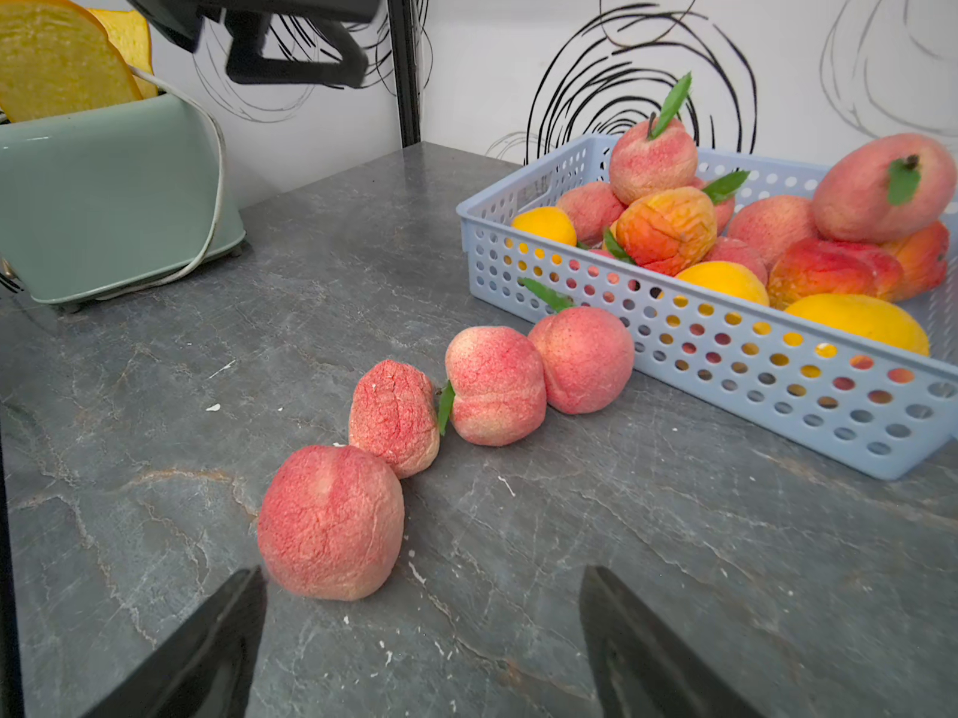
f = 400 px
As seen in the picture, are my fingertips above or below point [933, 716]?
Above
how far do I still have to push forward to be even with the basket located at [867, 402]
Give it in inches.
Approx. 4.8 in
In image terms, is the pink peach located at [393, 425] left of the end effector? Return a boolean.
True
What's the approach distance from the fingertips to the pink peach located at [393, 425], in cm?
Approx. 13.3 cm
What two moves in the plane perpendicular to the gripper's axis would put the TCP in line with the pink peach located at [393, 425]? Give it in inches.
Left by 0.8 in / down by 2.0 in
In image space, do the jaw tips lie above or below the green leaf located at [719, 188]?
Below
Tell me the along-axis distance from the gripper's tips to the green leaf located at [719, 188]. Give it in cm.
Approx. 33.2 cm
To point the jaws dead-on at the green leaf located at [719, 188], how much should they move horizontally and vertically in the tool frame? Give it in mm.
Right by 268 mm / up by 53 mm
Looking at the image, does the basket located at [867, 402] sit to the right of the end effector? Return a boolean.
True
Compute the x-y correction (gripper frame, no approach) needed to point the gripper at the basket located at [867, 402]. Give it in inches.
Right by 9.4 in / down by 1.1 in
